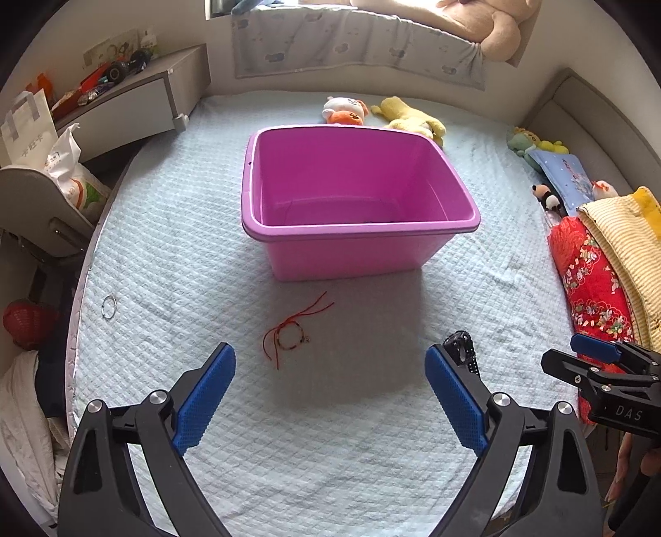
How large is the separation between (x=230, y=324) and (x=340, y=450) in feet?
0.93

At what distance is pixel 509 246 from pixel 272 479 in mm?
775

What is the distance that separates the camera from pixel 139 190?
52.3cm

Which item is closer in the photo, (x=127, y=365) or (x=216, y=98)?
(x=127, y=365)

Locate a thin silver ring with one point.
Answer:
[108, 307]

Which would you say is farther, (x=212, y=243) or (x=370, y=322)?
(x=212, y=243)

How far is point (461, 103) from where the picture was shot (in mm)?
951

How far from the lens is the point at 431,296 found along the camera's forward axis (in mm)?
485

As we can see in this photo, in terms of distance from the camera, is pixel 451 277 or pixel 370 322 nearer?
pixel 370 322

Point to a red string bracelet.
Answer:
(289,337)

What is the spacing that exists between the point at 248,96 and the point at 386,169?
725 mm

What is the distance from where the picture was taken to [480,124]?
3.090ft

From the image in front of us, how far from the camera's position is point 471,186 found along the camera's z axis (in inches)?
26.81

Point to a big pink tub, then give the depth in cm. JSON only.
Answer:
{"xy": [351, 248], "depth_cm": 35.9}

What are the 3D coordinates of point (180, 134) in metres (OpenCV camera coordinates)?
(-0.505, -0.477, 0.642)

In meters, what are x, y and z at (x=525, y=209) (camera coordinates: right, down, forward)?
(0.696, -0.241, 0.685)

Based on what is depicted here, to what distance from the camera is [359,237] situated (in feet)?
1.02

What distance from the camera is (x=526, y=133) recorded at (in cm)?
82.9

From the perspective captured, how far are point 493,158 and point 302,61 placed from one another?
0.88 m

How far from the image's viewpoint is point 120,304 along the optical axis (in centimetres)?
39.1

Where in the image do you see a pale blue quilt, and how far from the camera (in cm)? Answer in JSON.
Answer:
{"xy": [331, 434], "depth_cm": 35.1}
